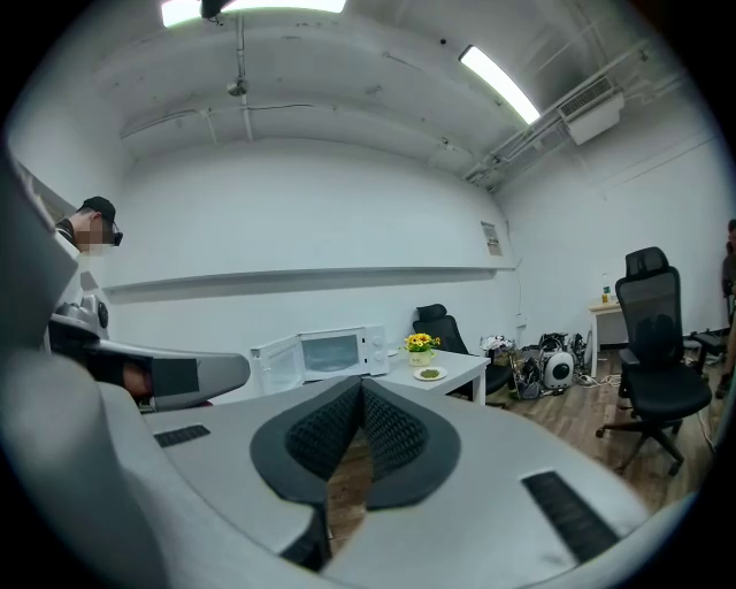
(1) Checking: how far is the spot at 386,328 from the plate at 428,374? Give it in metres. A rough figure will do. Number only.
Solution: 0.97
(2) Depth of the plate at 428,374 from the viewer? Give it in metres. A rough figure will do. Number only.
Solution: 0.74
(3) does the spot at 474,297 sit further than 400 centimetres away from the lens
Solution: Nope.
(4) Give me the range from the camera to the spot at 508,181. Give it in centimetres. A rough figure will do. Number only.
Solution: 236
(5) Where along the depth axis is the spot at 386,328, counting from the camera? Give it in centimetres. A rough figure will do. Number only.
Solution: 170
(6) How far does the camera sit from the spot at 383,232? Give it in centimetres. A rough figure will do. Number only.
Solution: 169
